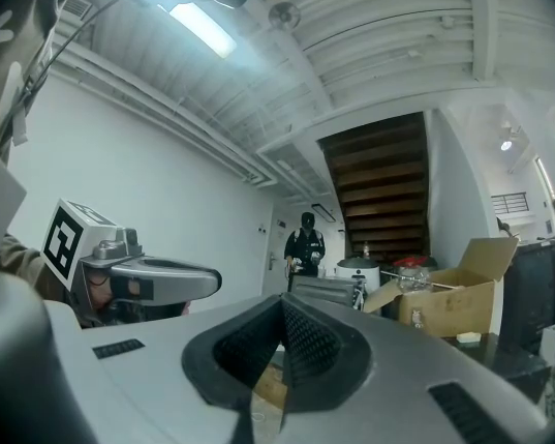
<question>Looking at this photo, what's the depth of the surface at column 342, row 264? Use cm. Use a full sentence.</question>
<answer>Looking through the camera, the surface at column 342, row 264 is about 178.1 centimetres away.</answer>
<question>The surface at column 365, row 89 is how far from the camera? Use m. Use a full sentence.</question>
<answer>Measured from the camera, the surface at column 365, row 89 is 1.147 metres away.</answer>
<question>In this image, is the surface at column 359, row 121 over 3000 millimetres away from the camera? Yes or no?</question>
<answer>No.</answer>
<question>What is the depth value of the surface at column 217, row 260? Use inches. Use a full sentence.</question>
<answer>The estimated depth of the surface at column 217, row 260 from the camera is 83.4 inches.</answer>
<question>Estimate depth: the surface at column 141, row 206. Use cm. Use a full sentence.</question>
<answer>The surface at column 141, row 206 lies at roughly 142.2 centimetres from the camera.</answer>
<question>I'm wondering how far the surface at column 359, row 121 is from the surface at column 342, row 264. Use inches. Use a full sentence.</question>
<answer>The direct distance between the surface at column 342, row 264 and the surface at column 359, row 121 works out to 63.7 inches.</answer>
